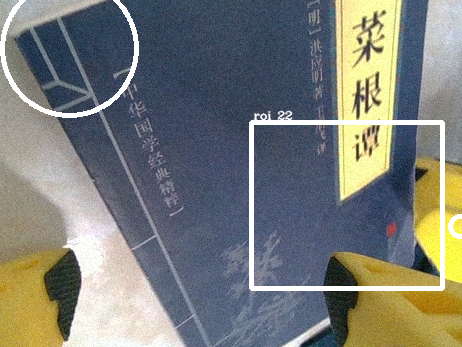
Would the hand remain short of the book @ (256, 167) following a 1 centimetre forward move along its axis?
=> Yes
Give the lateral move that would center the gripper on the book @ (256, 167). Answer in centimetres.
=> right by 2
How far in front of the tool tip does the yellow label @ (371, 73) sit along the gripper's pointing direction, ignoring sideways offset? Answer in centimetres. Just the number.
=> 6
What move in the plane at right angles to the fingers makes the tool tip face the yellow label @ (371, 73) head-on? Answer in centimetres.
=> right by 6, up by 4
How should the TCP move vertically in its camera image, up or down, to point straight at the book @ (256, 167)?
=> up
